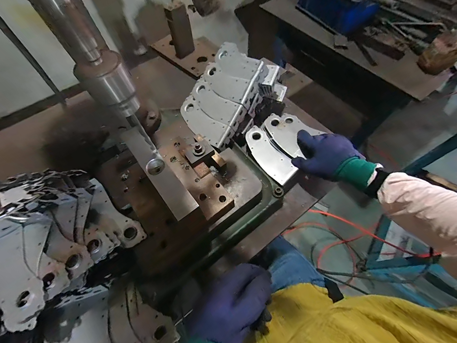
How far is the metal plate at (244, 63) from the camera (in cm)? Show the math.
Opposite edges: (218, 50), (263, 80)
True size ≈ 14.7 cm
Size in pixels = sqrt((263 - 218)^2 + (80 - 50)^2) = 54 px
Focal length ≈ 200 px
Distance from the camera = focal length * true size / size in pixels = 200 * 14.7 / 54 = 54.4 cm
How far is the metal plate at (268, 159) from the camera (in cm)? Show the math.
Opposite edges: (246, 132), (291, 178)
True size ≈ 16.6 cm
Size in pixels = sqrt((291 - 246)^2 + (178 - 132)^2) = 64 px
Distance from the camera = focal length * true size / size in pixels = 200 * 16.6 / 64 = 51.9 cm
